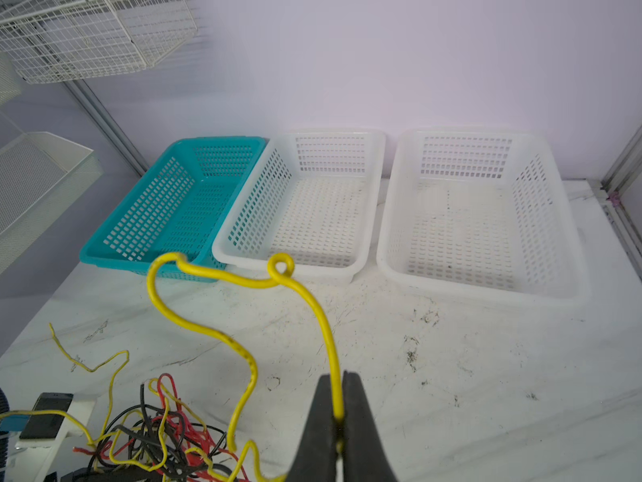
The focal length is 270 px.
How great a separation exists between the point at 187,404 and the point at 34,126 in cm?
64.2

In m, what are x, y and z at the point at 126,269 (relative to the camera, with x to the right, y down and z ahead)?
(-0.326, 0.044, 0.480)

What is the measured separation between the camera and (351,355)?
1.382 ft

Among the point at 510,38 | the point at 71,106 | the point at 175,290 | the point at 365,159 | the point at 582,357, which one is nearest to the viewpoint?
the point at 582,357

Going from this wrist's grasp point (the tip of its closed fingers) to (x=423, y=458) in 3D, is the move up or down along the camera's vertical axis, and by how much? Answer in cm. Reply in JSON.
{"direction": "down", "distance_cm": 20.4}

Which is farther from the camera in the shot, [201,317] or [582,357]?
[201,317]

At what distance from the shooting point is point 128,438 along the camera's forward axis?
412mm

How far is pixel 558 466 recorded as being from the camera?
304 mm

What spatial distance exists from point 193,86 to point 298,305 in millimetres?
505

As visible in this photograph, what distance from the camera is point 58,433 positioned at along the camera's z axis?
0.271 m

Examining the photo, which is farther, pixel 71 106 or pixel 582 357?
pixel 71 106

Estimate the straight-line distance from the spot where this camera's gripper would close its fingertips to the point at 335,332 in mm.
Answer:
364

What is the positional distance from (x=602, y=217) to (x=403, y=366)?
457 mm

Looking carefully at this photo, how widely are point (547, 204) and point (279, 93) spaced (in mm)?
533

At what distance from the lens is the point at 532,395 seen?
0.345 metres

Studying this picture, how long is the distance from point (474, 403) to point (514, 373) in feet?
0.229

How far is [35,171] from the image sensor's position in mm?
586

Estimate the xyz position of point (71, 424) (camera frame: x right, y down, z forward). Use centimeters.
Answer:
(-23.7, 16.3, 27.7)

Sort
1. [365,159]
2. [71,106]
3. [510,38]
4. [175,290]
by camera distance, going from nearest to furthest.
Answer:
1. [510,38]
2. [175,290]
3. [365,159]
4. [71,106]

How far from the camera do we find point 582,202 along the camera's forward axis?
0.491 metres

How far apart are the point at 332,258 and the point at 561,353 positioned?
0.374m

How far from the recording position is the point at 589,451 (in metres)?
0.305

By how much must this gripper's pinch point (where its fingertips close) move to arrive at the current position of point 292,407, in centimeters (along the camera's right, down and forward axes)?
(-4.4, 17.5, 30.2)

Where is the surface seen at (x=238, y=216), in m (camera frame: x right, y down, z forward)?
(-0.150, -0.044, 0.511)

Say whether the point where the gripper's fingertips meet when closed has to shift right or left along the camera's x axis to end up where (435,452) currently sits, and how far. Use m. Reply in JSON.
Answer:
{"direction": "right", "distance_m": 0.139}

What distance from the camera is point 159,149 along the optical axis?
0.787m

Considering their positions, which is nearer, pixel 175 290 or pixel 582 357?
pixel 582 357
